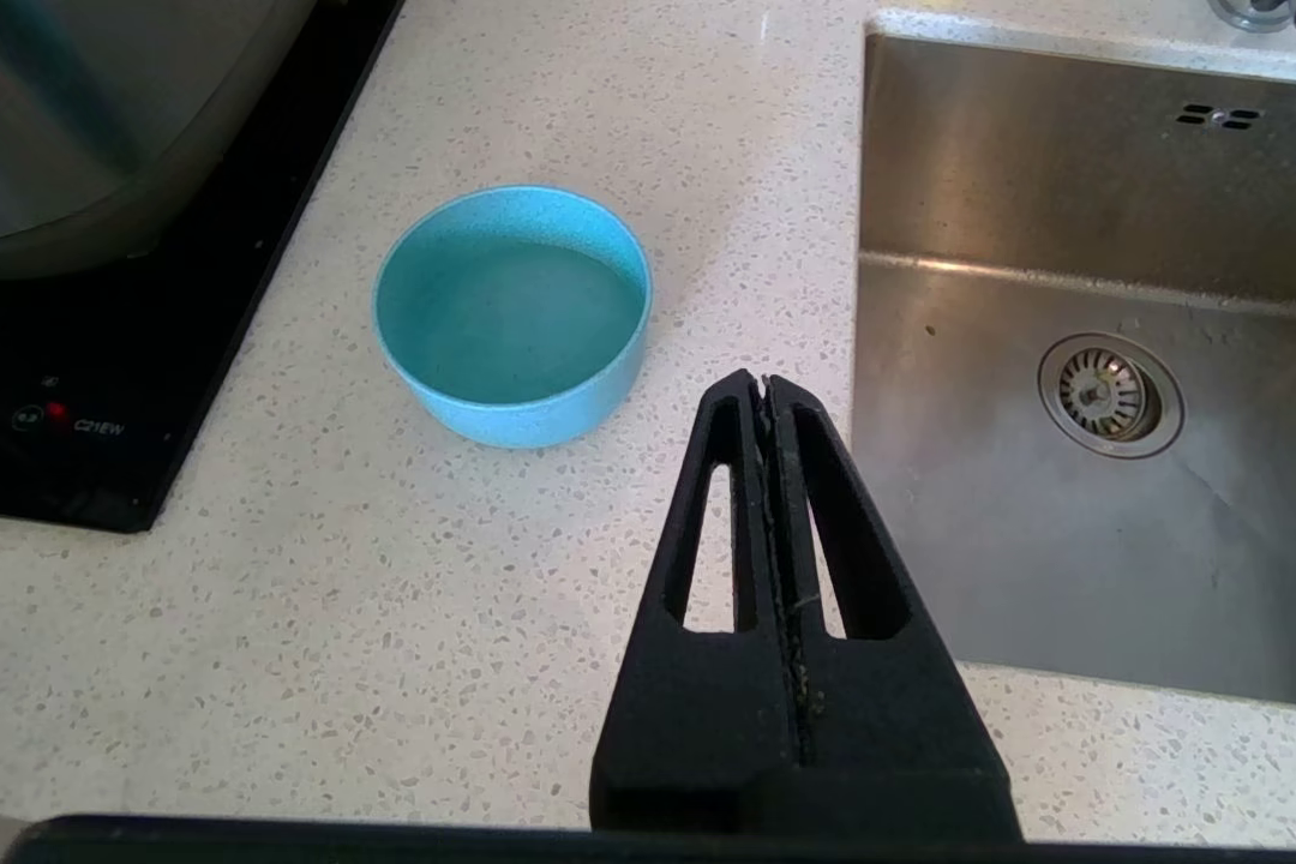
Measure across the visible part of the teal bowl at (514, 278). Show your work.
Actual size ≈ 12.4 cm
Opposite edges: (491, 445), (528, 186)
Size in pixels = √((528 − 491)² + (445 − 186)²) = 262 px
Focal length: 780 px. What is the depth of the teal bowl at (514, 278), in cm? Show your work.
Depth = focal length × actual size ÷ size in pixels = 780 × 12.4 ÷ 262 = 36.9 cm
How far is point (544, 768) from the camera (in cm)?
30.1
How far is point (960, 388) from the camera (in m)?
0.484
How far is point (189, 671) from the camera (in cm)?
31.4
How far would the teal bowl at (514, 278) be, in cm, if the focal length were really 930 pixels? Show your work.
Depth = focal length × actual size ÷ size in pixels = 930 × 12.4 ÷ 262 = 44.0 cm
